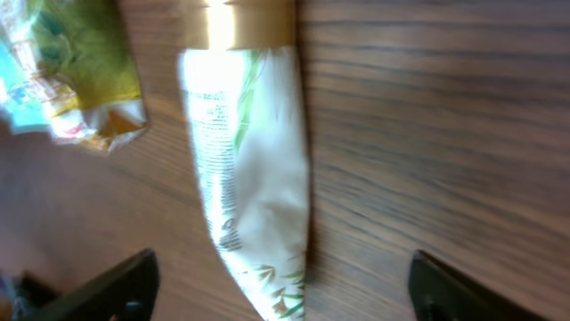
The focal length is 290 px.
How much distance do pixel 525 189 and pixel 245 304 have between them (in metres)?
0.212

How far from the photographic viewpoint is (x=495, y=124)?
122 millimetres

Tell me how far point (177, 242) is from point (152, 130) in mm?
100

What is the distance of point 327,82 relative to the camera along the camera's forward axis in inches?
5.64

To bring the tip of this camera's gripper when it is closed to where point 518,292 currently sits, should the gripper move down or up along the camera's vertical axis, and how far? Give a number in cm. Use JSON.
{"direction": "down", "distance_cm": 3.4}

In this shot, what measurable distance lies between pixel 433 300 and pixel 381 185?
78mm

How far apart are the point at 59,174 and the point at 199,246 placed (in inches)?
6.54

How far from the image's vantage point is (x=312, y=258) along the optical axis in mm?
192

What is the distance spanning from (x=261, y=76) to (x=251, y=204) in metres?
0.063

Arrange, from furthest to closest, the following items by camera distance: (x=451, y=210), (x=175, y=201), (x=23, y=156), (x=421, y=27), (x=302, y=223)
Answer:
(x=23, y=156), (x=175, y=201), (x=302, y=223), (x=451, y=210), (x=421, y=27)

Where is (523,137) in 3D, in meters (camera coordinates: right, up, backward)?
(0.101, 0.009, -0.120)

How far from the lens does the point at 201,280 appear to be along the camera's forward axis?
0.255 meters

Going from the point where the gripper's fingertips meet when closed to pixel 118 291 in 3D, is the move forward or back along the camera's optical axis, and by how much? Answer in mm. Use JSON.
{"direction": "back", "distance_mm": 22}

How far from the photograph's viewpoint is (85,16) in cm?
16.7

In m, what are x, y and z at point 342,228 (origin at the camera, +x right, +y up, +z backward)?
(0.036, -0.042, -0.174)

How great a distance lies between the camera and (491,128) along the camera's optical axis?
12.3cm

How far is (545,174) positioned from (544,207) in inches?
0.64

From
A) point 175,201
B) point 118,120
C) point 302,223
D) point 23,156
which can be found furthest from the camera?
point 23,156

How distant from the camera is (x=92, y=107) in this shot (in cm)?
17.9

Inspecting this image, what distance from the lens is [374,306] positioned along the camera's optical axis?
0.616ft

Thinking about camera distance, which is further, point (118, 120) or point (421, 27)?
point (118, 120)

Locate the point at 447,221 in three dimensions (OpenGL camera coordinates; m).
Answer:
(0.084, -0.032, -0.147)

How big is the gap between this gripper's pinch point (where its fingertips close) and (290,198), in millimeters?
62

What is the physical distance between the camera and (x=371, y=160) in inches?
5.90

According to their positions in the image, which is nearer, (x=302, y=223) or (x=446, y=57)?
(x=446, y=57)

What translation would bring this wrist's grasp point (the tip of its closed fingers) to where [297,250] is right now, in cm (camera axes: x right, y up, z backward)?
(0.9, -1.7, -7.1)

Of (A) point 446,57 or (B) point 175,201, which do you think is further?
(B) point 175,201
